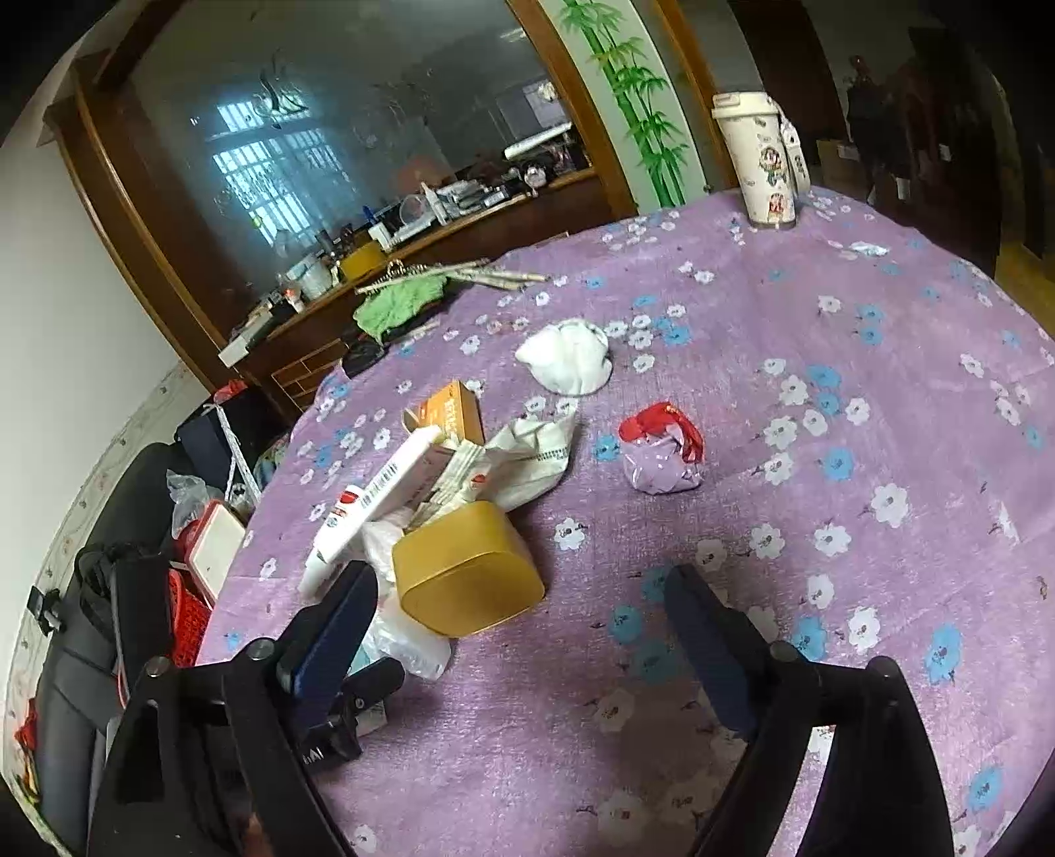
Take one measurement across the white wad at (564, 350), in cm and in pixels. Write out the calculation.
Real size ≈ 6.4 cm
Opposite edges: (544, 328), (600, 388)
Size in pixels = √((600 - 544)² + (388 - 328)²) = 82 px
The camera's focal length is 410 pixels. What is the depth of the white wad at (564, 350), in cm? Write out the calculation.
Distance from the camera = focal length · real size / size in pixels = 410 · 6.4 / 82 = 32.0 cm
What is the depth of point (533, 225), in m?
0.722
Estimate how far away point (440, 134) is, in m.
0.704
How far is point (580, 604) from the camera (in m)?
0.196
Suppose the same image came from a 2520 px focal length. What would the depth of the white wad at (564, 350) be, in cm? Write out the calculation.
Distance from the camera = focal length · real size / size in pixels = 2520 · 6.4 / 82 = 196.7 cm
